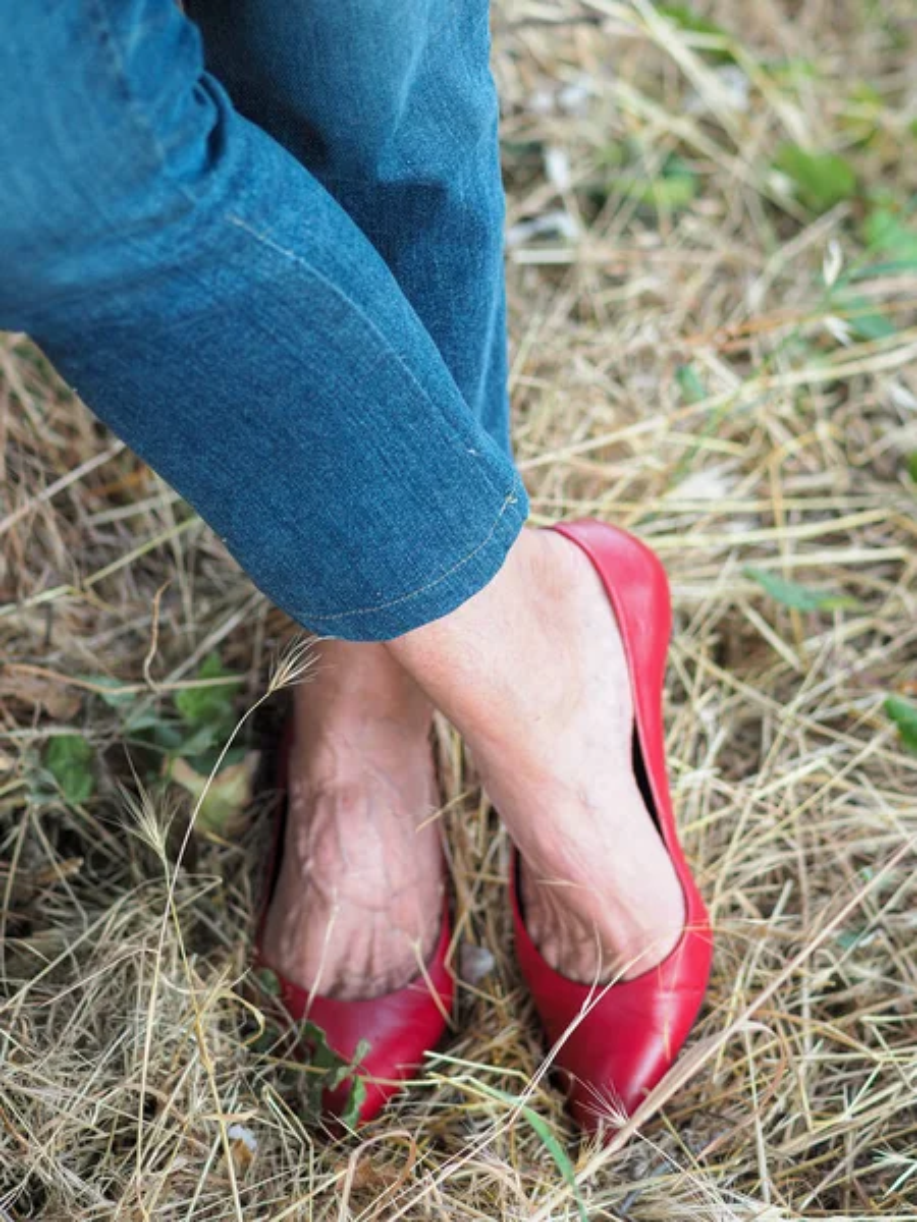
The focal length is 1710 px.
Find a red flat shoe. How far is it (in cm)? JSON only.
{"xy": [675, 984], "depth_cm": 64.8}
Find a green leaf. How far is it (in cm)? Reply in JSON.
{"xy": [799, 593], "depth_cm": 78.8}
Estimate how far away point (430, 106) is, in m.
0.506
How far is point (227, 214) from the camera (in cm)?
44.1
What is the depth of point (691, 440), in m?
0.863
